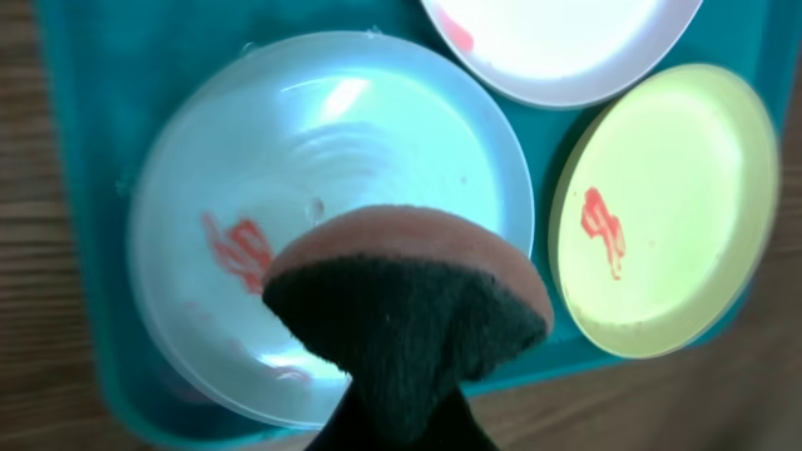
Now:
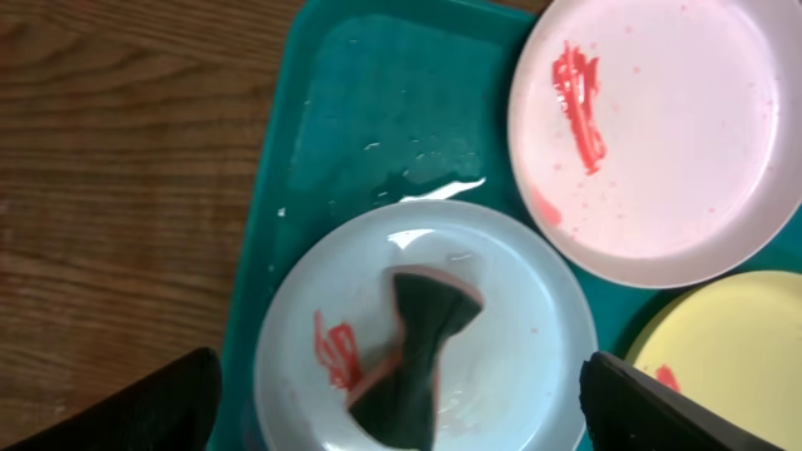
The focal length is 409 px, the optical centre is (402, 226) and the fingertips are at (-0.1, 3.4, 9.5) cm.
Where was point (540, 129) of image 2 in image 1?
out of view
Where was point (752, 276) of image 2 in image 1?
[667, 76]
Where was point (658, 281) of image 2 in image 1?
[583, 96]
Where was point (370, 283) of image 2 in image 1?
[265, 162]
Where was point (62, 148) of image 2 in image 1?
out of view
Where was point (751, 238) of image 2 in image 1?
[665, 34]
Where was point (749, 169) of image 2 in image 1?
out of view
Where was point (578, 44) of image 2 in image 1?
out of view
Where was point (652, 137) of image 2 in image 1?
out of view
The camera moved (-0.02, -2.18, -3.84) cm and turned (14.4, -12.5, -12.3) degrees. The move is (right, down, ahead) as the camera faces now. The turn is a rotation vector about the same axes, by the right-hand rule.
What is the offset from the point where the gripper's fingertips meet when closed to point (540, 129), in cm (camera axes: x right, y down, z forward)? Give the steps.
In image 1: out of view, so can't triangulate
Depth ≈ 23.2 cm
Right of the camera = (x - centre x) · depth / focal length = (540 - 402) · 23.2 / 409 = 7.8 cm
Down from the camera = (y - centre y) · depth / focal length = (129 - 226) · 23.2 / 409 = -5.5 cm
From the fingertips = (right, down, depth) - fingertips = (7.8, -5.5, 23.2) - (-0.1, 3.4, 9.5) = (7.9, -8.9, 13.7) cm
Between the fingers? no
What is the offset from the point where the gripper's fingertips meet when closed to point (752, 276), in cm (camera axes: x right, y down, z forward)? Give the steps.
In image 1: (667, 76)
Lens distortion: small
Corrected for the turn = (667, 76) rotated by (-14.4, 12.5, 12.3) degrees = (820, 244)
Shift in x = 820 - 752 = 68 px
Pixels from centre = 820 - 402 = 418 px
Depth = (focal length · move right - pixels from centre · move ahead) / shift = (409 · (-0.02) - 418 · (-3.84)) / 68 = (-8.18 - (-1605.12)) / 68 = 1596.94 / 68 = 23.5 cm
Right of the camera ≈ 20.4 cm
Down from the camera ≈ 2.9 cm
From the fingertips = (right, down, depth) - fingertips = (20.4, 2.9, 23.5) - (-0.1, 3.4, 9.5) = (20.5, -0.5, 14.0) cm
Between the fingers? no
